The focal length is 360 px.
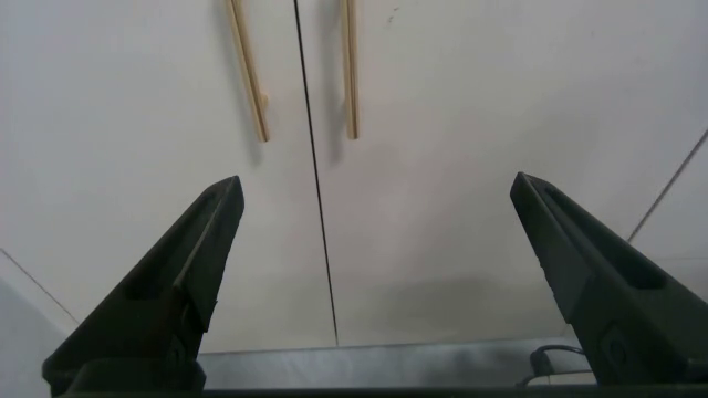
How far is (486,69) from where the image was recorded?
0.924 ft

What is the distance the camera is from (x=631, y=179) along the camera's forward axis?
0.376 m

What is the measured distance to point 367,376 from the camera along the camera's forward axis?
0.705 meters

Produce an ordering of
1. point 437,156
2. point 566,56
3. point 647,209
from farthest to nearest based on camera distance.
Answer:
point 647,209 → point 437,156 → point 566,56

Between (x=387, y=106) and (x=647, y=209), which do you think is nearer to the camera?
(x=387, y=106)

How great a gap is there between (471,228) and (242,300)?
1.033 ft

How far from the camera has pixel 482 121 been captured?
0.314 meters

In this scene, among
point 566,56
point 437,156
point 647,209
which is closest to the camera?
point 566,56

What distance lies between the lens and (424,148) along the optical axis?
0.331 metres

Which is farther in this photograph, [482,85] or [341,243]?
[341,243]

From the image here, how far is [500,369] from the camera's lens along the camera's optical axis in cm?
72.0

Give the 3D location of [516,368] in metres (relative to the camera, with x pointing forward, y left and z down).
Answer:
(0.719, -0.332, 0.333)

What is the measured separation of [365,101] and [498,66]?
10.8cm

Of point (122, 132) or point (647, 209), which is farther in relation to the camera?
point (647, 209)

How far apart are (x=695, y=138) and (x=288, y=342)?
1.908 ft

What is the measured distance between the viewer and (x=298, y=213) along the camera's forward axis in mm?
379

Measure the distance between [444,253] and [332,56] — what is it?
276mm

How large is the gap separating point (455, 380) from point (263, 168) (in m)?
0.602

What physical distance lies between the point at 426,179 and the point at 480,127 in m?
0.071

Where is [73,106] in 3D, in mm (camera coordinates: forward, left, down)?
(283, 224, -79)

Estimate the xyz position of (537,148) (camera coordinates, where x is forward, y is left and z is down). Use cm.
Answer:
(34.0, -17.7, -5.4)

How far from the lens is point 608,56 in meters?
0.281

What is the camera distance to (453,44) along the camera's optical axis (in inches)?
10.51
